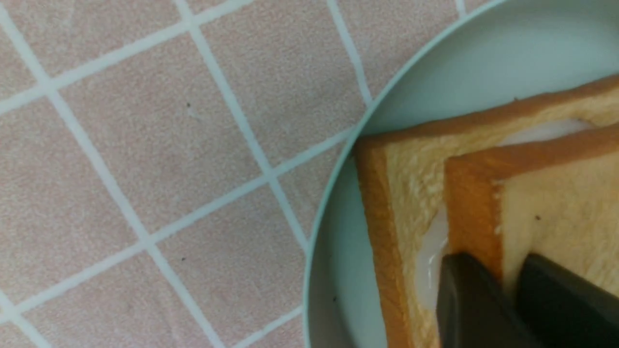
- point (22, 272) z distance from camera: 11.9 centimetres
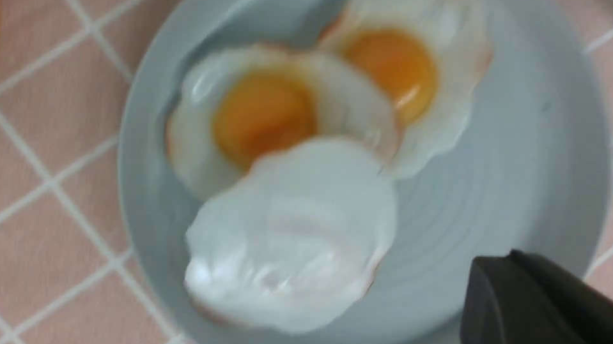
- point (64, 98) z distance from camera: 22.5 centimetres
